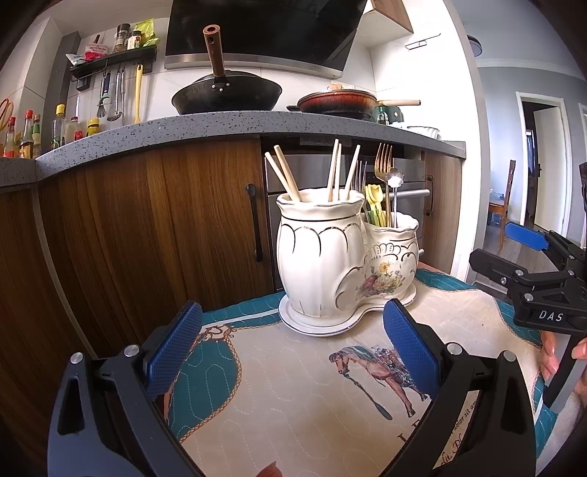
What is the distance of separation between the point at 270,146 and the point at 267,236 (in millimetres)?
183

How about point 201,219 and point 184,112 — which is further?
point 184,112

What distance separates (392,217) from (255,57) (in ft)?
3.19

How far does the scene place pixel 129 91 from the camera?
0.58m

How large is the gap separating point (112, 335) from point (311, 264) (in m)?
0.46

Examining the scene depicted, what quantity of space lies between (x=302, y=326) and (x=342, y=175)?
0.38 m

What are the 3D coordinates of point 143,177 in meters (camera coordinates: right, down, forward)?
(-0.248, -0.108, 0.313)

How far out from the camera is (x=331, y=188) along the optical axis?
24.3 centimetres

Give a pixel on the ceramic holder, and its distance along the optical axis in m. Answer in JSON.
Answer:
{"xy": [330, 264], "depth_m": 0.192}

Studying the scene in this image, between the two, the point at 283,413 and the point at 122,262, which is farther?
the point at 122,262

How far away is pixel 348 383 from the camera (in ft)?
0.56

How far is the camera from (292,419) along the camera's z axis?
140 mm

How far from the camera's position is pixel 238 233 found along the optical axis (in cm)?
42.4

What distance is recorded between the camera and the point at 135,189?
311 millimetres

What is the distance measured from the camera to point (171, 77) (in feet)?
2.21

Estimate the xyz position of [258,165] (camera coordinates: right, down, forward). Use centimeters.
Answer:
(-6.0, -14.2, 40.7)

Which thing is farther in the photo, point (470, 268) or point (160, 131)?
point (470, 268)

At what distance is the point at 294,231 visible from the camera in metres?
0.20
